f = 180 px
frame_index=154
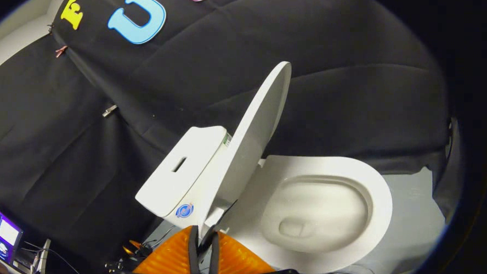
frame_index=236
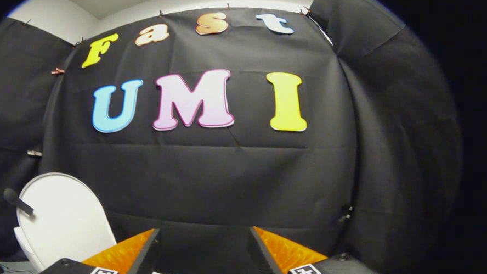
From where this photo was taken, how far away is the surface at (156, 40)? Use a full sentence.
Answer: From the lens, the surface at (156, 40) is about 34.0 inches away.
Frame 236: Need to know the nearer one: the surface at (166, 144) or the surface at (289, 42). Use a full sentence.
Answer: Of the surface at (166, 144) and the surface at (289, 42), nearest the camera position is the surface at (166, 144).
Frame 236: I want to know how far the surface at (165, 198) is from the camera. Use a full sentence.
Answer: As far as I can tell, the surface at (165, 198) is 25.6 inches from the camera.
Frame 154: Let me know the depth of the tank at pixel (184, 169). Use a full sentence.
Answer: The tank at pixel (184, 169) appears at a camera distance of 19.5 inches.
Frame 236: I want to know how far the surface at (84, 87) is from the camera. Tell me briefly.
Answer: The depth of the surface at (84, 87) is 30.9 inches.
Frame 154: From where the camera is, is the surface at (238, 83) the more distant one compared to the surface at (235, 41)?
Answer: Yes.
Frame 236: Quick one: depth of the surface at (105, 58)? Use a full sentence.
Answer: As far as I can tell, the surface at (105, 58) is 32.9 inches from the camera.
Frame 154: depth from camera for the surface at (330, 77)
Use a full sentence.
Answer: The range from the camera to the surface at (330, 77) is 20.8 inches.
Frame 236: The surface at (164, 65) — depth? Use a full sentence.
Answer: The distance between the lens and the surface at (164, 65) is 32.2 inches.
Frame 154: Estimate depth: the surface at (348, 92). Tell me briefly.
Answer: The surface at (348, 92) sits 21.3 inches from the camera.
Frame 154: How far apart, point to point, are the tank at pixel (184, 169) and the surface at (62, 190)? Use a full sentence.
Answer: The direct distance between the tank at pixel (184, 169) and the surface at (62, 190) works out to 39.7 inches.
